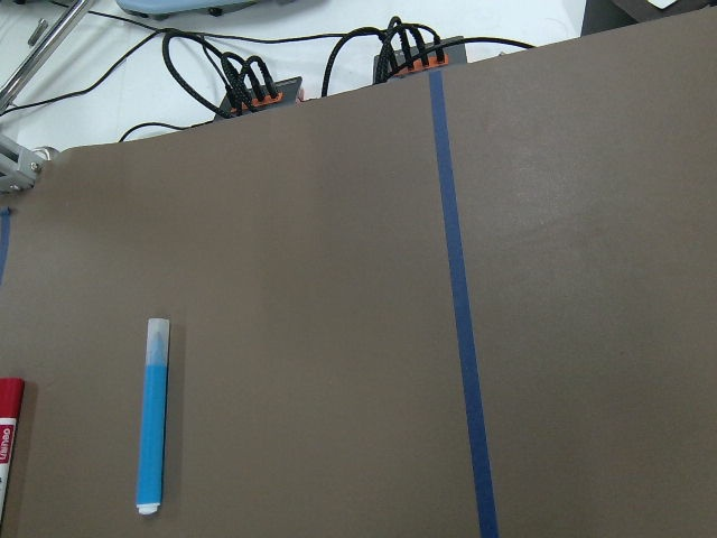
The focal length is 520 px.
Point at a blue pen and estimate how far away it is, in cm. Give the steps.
Position in the image: (158, 327)
Edge pixels: (148, 514), (157, 319)
Size in pixels = sqrt((157 - 148)^2 + (514 - 319)^2) = 195 px
Actual size ≈ 13.3 cm
Depth = focal length * actual size / size in pixels = 520 * 13.3 / 195 = 35.5 cm
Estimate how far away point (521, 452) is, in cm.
30.3
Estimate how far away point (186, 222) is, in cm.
42.5
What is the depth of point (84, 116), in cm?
65.5
